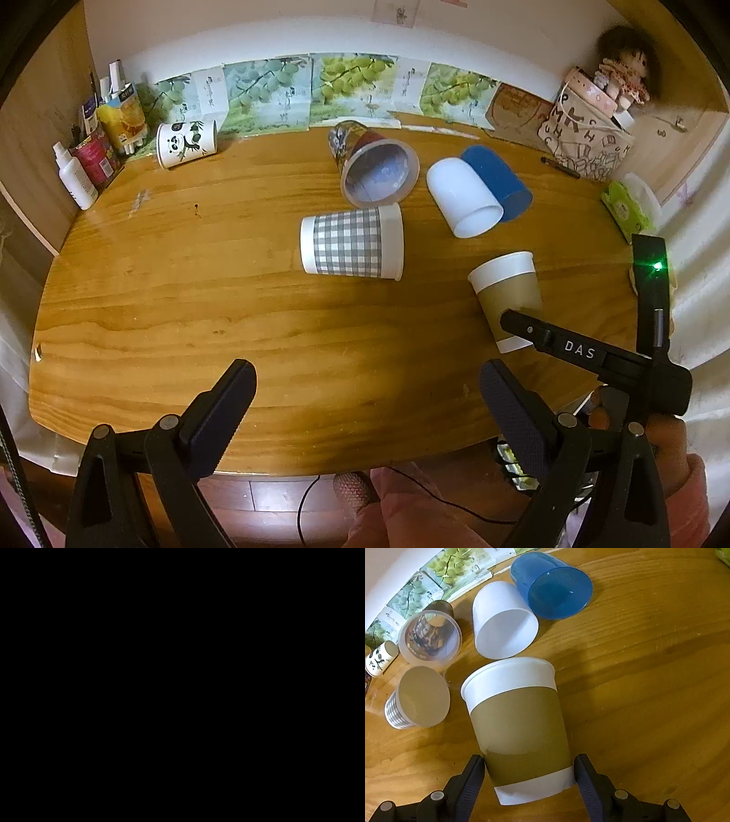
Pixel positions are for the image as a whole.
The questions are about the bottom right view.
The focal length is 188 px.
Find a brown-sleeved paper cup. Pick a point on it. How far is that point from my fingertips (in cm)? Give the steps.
Where the fingertips would meet: pixel (531, 761), depth ~ 12.9 cm
Brown-sleeved paper cup: pixel (518, 714), depth ~ 10.5 cm
Ahead = object depth - fingertip depth = 10.5 - 12.9 = -2.4 cm
Right of the fingertips ~ -0.8 cm
Down from the fingertips ~ -3.4 cm
Distance = sqrt(ahead**2 + right**2 + down**2) = sqrt((-2.4)**2 + (-0.8)**2 + (-3.4)**2) = 4.2 cm
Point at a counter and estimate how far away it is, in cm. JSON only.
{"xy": [664, 692], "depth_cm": 12.4}
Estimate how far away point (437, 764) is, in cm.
19.6
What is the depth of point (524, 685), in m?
0.109
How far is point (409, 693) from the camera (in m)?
0.167
